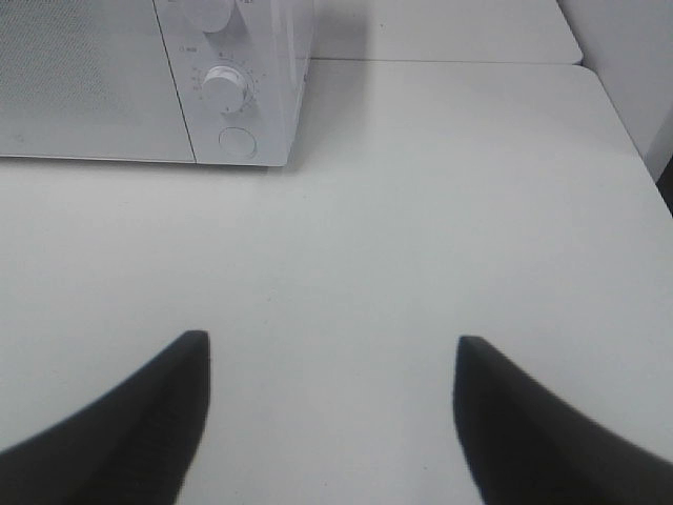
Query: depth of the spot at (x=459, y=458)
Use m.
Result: Roughly 0.353m
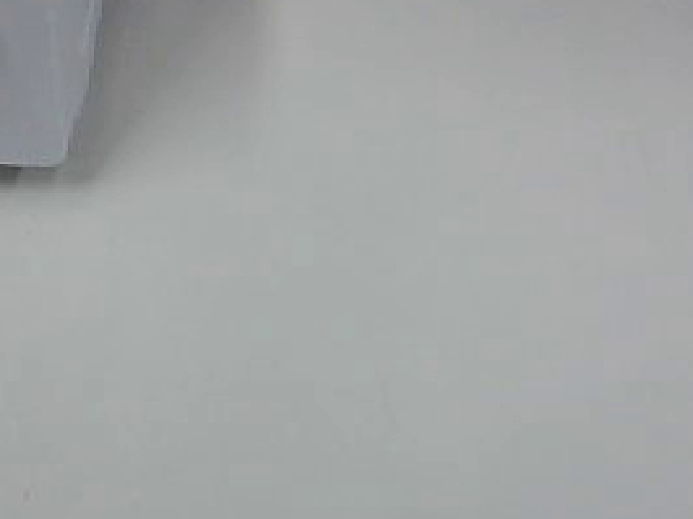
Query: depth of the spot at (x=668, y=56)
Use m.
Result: Roughly 0.625m
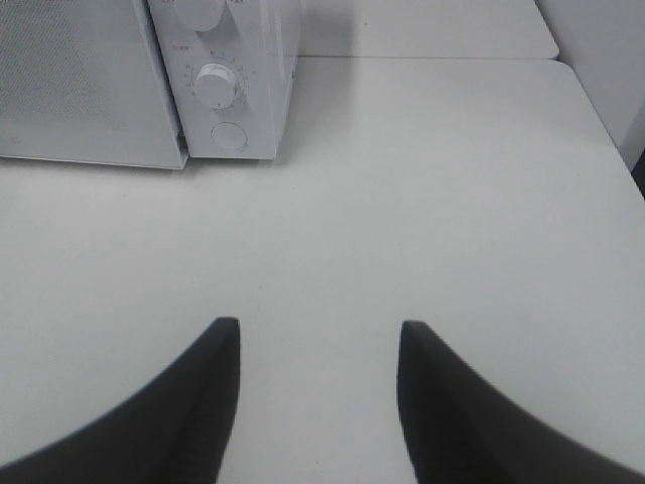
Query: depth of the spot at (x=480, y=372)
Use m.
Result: Roughly 0.383m
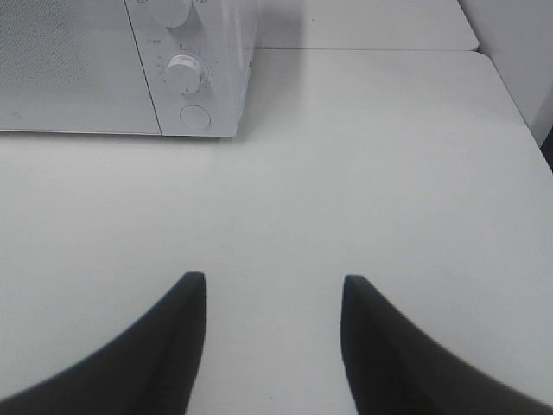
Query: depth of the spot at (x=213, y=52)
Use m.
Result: Roughly 0.446m
